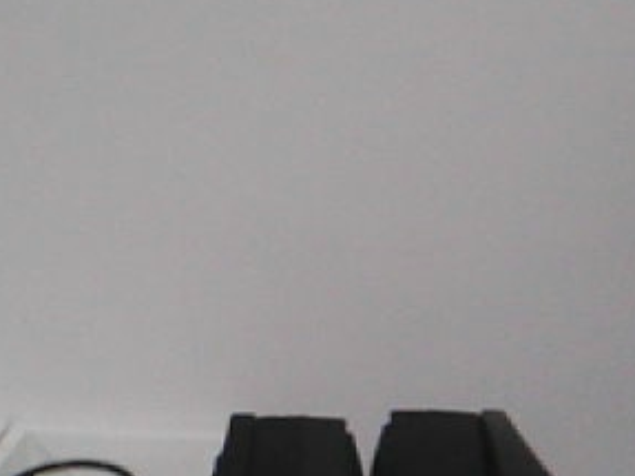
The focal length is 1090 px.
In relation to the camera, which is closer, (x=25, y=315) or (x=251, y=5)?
(x=251, y=5)

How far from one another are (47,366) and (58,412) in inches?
1.38

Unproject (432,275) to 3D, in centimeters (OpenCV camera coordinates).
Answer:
(7.8, 2.5, 73.6)

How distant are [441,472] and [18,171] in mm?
669

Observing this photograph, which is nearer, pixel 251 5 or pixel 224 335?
pixel 251 5

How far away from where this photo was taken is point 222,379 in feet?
2.51

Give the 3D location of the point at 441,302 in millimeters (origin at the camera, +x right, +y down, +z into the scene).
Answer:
(84, 44, 741)

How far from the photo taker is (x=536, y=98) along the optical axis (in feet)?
2.30

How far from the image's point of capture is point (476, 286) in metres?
0.74

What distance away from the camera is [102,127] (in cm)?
72.4

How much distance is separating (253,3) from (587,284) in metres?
0.29

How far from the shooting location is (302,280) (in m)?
0.74

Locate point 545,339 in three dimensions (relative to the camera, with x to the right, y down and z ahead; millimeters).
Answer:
(155, 69, 742)

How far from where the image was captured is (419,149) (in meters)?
0.71

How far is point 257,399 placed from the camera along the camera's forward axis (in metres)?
0.77

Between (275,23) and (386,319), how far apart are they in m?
0.21

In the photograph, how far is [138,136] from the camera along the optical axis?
72.4cm

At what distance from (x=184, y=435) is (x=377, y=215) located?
0.679 feet

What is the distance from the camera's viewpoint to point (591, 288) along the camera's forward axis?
731 mm

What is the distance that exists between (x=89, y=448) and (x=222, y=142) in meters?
0.23
